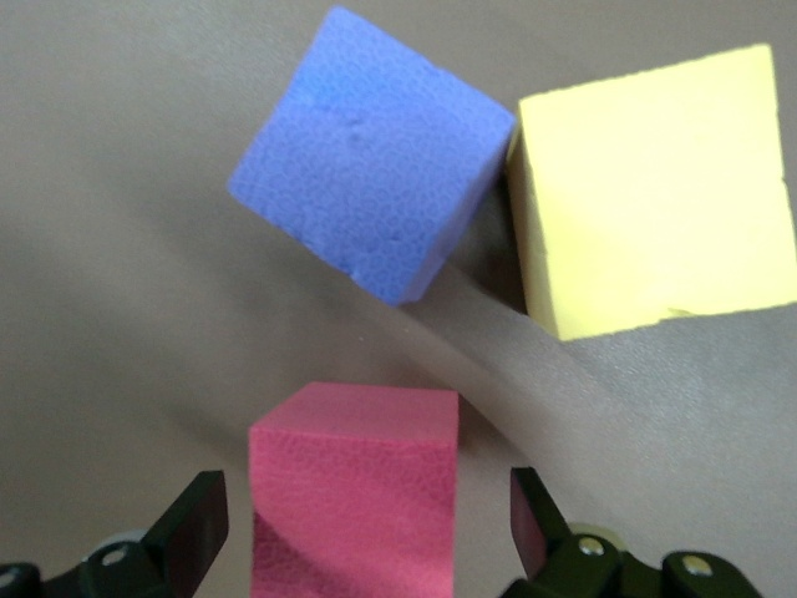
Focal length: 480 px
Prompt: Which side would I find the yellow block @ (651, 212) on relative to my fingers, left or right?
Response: For the yellow block @ (651, 212), it's right.

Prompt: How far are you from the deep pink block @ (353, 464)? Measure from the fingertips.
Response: My estimate: 33 mm.

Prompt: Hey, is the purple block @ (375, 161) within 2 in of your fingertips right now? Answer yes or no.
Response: No.

